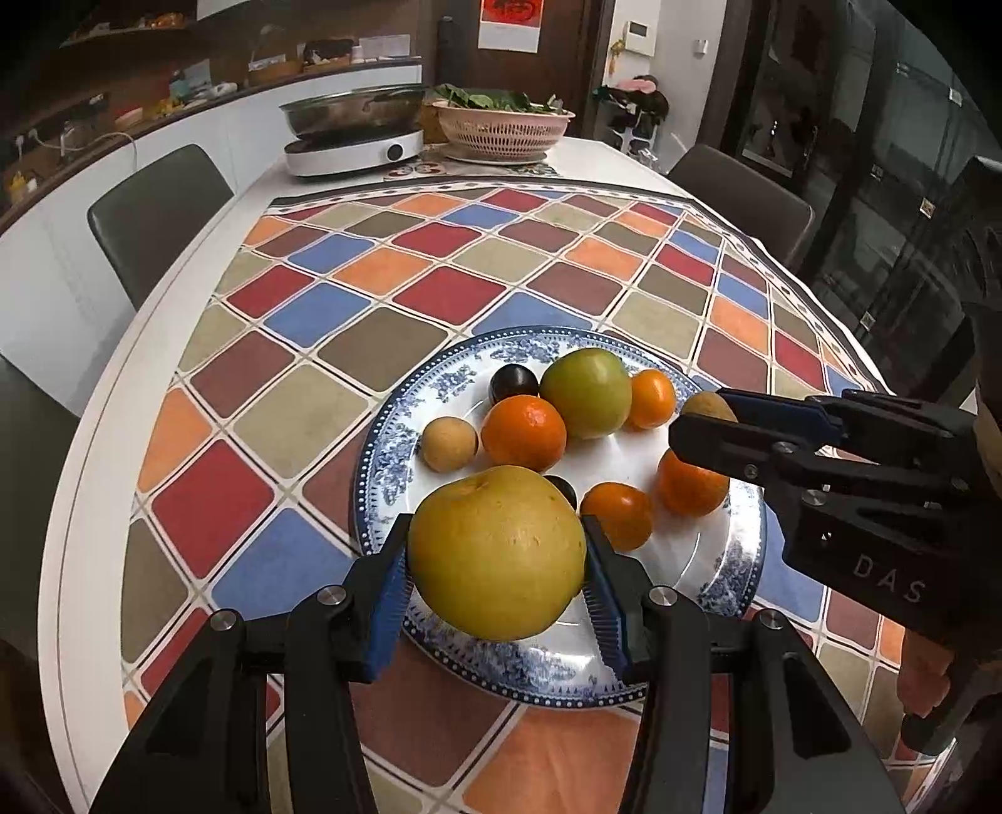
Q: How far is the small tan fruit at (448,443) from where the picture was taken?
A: 17.9 centimetres
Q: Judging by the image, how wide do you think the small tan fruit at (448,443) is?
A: 2.9 centimetres
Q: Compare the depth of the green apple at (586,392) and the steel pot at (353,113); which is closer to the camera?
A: the green apple
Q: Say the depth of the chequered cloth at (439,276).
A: 30.3 centimetres
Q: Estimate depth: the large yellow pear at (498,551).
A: 8.3 centimetres
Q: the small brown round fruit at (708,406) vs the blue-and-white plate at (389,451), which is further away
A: the blue-and-white plate
